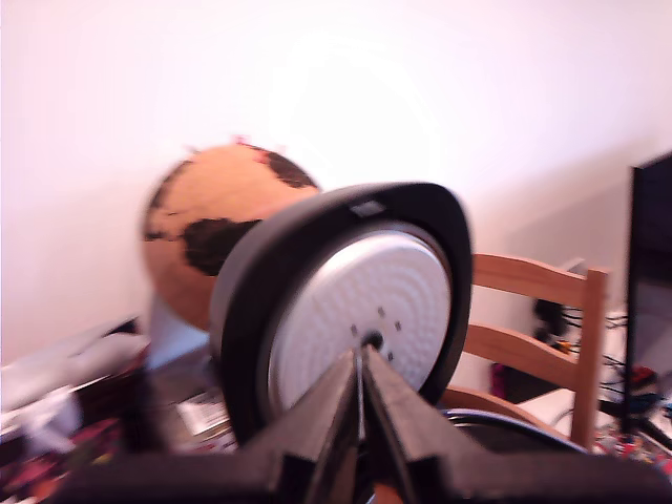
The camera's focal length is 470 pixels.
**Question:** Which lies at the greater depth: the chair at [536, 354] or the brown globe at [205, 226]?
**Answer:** The chair, by depth.

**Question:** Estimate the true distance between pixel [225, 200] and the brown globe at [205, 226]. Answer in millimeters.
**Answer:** About 36 millimeters.

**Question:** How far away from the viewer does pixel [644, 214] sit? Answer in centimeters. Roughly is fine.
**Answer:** Close to 80 centimeters.

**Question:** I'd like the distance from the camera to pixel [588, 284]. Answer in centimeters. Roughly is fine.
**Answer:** Somewhere near 63 centimeters.

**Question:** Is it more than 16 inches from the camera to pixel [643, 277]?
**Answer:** yep

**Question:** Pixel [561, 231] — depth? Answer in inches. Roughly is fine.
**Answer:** Somewhere near 45 inches.

